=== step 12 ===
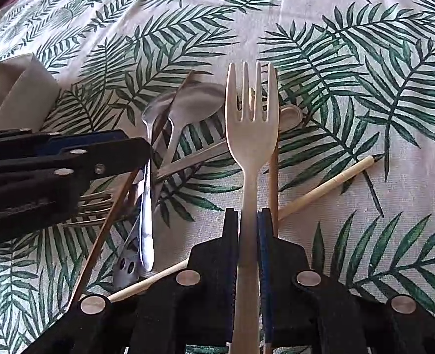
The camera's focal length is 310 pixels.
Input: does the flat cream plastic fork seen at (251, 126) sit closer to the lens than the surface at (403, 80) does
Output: yes
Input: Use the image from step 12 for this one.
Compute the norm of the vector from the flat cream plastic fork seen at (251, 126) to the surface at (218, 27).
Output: Around 17.1cm, point to point.
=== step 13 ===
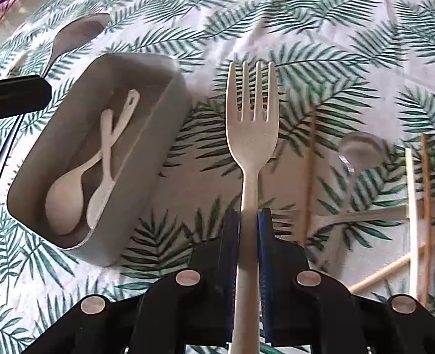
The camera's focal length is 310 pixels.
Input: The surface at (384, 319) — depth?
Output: It's about 6.4cm away.
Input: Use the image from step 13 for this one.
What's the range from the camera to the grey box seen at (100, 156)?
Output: Estimated at 30.3cm.
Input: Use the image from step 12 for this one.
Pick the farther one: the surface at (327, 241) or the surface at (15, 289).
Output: The surface at (15, 289) is farther.
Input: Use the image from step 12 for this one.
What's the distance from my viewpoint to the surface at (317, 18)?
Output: The depth is 23.6cm.
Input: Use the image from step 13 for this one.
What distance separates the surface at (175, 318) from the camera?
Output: Its depth is about 6.9cm.
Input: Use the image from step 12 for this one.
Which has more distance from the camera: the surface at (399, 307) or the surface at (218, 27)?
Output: The surface at (218, 27) is further.
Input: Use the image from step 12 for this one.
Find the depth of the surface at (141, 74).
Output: I'd estimate 26.4cm.
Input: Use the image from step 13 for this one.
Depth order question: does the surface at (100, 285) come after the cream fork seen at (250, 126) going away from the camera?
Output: yes
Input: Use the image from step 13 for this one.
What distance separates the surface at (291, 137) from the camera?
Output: About 27.7cm.
